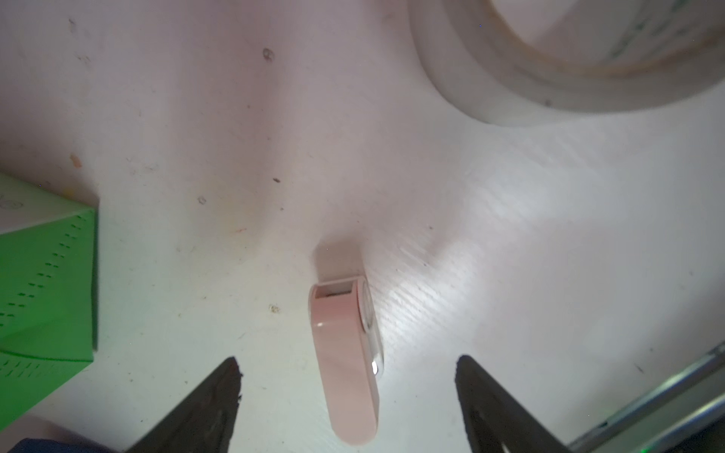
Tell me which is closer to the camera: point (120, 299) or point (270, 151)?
point (270, 151)

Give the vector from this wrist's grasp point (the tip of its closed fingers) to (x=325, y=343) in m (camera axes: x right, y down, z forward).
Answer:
(-0.012, 0.000, 0.022)

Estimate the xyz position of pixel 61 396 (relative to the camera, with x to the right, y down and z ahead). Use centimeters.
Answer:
(-22.8, 12.6, 19.9)

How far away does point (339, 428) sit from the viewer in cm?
12.2

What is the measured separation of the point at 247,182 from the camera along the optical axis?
0.439 ft

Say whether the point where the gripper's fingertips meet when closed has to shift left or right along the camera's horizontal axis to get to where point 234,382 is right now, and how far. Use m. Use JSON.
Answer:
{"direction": "left", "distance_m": 0.042}

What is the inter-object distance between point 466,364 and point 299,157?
0.108 metres

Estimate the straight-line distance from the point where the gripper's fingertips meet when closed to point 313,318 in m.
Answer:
0.029

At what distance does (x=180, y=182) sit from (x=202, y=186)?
0.51 inches

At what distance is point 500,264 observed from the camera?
0.128 m

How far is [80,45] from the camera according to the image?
12.6 cm

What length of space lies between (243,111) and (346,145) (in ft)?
0.174

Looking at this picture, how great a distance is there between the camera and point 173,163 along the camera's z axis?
0.447 feet

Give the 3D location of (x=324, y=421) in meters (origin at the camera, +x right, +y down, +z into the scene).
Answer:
(-0.018, 0.125, 0.174)

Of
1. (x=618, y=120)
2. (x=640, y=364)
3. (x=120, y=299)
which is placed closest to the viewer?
(x=618, y=120)

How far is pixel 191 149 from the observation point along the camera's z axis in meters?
0.133

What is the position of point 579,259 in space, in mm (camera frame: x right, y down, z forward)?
(111, 15, 123)

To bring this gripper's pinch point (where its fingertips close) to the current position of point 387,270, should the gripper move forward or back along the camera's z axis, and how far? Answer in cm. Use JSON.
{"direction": "forward", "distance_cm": 4.2}

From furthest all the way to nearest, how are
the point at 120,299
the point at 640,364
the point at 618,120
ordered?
the point at 120,299
the point at 640,364
the point at 618,120

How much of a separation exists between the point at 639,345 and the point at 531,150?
0.380 feet

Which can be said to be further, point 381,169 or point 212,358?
point 212,358

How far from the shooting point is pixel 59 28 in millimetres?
125

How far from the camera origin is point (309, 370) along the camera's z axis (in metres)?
0.163

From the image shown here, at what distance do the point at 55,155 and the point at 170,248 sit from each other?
7.9cm

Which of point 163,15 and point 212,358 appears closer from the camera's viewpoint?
point 163,15

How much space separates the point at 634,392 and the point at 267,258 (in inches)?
8.88

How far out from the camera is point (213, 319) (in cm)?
16.1
